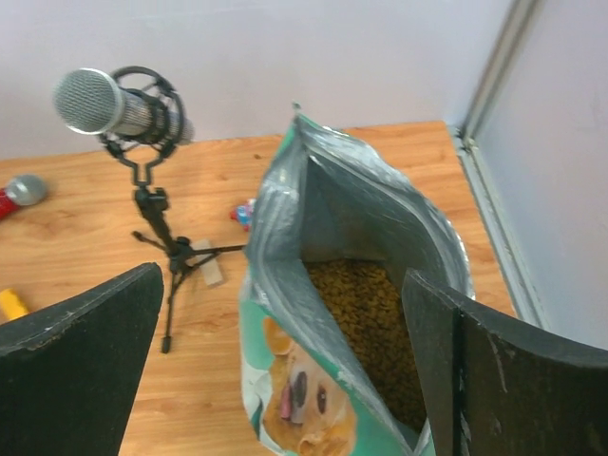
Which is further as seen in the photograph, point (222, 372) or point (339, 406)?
point (222, 372)

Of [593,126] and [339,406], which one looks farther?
[593,126]

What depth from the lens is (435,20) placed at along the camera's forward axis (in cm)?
57.6

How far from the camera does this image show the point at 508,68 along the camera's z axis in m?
0.62

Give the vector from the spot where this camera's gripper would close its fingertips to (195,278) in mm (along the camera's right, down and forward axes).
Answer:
(-148, 56, 435)

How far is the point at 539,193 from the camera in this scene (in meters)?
0.57

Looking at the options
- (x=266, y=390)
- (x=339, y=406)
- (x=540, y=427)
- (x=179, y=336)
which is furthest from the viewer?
(x=179, y=336)

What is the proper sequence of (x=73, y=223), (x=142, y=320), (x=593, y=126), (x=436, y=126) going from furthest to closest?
(x=436, y=126) > (x=73, y=223) > (x=593, y=126) > (x=142, y=320)

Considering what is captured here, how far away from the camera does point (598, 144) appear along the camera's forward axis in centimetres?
46.1

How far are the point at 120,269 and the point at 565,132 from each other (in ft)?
2.07

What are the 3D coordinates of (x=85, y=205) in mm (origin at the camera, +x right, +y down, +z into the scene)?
(-359, -37, 657)

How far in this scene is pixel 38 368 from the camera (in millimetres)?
77

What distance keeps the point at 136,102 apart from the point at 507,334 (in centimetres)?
35.3

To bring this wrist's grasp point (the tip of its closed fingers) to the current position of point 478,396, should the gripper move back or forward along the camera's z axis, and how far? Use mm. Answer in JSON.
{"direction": "back", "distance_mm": 63}

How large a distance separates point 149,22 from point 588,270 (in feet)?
2.11

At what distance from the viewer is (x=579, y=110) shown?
482mm

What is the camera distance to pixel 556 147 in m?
0.53

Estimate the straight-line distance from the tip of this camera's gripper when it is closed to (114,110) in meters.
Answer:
0.25

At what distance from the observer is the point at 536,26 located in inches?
21.48

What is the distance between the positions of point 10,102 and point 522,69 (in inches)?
30.38

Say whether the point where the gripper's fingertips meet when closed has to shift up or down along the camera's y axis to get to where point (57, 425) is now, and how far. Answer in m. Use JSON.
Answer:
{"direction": "down", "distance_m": 0.024}

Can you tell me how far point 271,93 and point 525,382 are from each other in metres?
0.64

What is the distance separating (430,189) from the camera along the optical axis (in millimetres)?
660

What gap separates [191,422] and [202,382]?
4.7 cm

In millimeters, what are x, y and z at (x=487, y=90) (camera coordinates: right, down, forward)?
(299, -224, 664)

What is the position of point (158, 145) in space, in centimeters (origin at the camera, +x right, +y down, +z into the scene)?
(-15.3, -8.6, 42.4)

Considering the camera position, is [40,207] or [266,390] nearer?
[266,390]
